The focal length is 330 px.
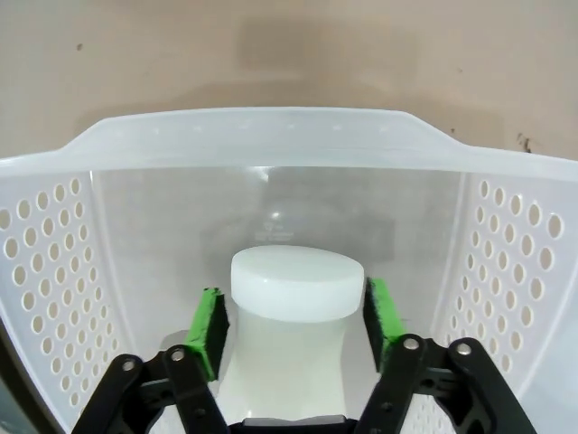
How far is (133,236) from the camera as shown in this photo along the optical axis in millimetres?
156

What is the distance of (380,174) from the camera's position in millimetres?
143

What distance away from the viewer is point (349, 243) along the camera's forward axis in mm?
155

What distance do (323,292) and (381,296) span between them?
29mm

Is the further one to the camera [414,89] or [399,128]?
[414,89]

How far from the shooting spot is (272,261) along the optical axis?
12.7cm

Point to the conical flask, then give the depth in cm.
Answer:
(291, 281), 11.3 cm

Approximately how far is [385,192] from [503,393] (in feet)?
0.329

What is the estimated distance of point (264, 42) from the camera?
0.406ft

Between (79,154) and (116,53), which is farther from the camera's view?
(116,53)

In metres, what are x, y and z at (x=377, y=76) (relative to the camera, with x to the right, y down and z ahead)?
(0.037, -0.064, 0.127)

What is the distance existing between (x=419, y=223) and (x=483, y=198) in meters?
0.034

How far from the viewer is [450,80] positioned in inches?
4.96

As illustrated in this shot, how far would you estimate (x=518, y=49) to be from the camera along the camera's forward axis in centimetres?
11.7

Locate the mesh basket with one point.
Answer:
[506, 272]

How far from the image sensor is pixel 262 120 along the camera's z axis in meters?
0.065

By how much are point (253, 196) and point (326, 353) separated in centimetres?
7.5

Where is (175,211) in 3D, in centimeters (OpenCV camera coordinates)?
(-5.5, -0.7, 15.1)

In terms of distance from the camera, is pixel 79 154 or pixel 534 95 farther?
pixel 534 95
